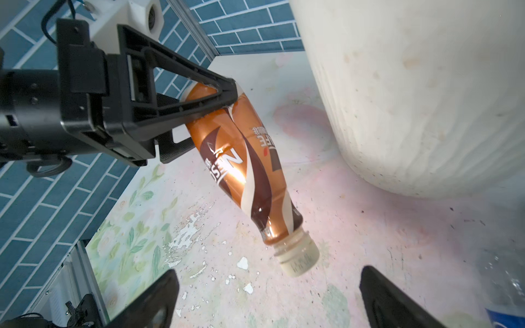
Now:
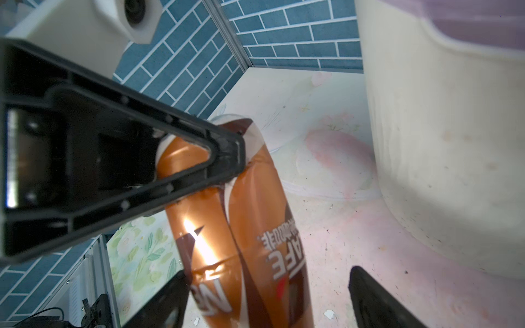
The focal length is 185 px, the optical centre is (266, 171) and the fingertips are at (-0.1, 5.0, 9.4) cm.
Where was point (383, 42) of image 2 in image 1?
out of view
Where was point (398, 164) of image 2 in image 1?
[335, 108]
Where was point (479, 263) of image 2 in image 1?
[412, 188]
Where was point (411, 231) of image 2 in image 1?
[363, 176]
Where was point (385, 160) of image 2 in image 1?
[330, 111]
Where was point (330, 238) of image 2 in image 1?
[299, 197]
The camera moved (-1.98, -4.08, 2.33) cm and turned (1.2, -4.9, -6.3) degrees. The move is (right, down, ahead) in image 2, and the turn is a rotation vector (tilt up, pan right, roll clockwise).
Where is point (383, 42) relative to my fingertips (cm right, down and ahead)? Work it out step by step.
In image 1: out of view, so can't triangulate
Depth by eye ≈ 8.7 cm
Right of the camera ≈ 5.4 cm
Down from the camera ≈ -5.7 cm
Offset = (right, down, depth) - fingertips = (5.4, -5.7, 8.7) - (-0.1, 5.0, 9.4) = (5.5, -10.7, -0.7) cm
If I closed now, would that point be between the fingertips? no
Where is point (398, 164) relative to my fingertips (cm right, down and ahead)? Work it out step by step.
In image 1: (335, 108)
Lens distortion: small, but non-square pixels can throw off triangulation
Depth by eye ≈ 14.7 cm
Right of the camera = (x - centre x) * depth / focal length = (398 - 266) * 14.7 / 185 = 10.5 cm
Down from the camera = (y - centre y) * depth / focal length = (164 - 171) * 14.7 / 185 = -0.6 cm
Offset = (right, down, depth) - fingertips = (10.5, -0.6, 14.7) - (-0.1, 5.0, 9.4) = (10.6, -5.6, 5.3) cm
If I closed now, would that point be between the fingertips? no
